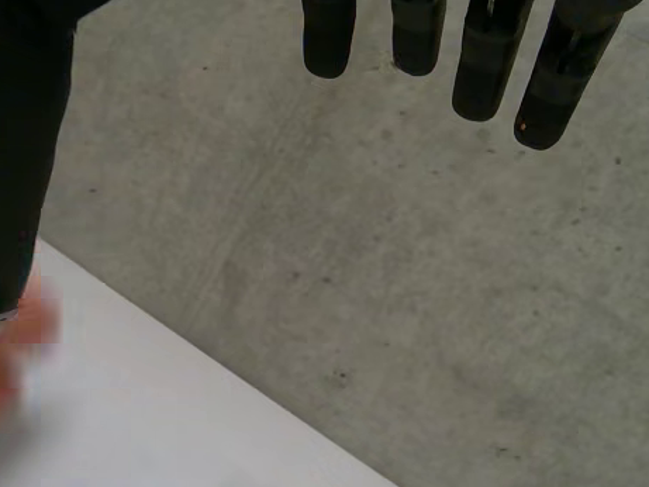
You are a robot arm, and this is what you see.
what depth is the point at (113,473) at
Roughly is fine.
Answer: Roughly 41 centimeters from the viewpoint.
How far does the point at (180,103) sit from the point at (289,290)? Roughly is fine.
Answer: Approximately 28 centimeters.
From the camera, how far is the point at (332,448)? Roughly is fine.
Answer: It's 66 centimeters away.
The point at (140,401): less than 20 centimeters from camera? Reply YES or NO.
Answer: NO
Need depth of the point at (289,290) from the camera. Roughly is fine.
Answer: The depth is 69 centimeters.
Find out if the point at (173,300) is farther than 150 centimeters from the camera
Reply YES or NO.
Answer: NO
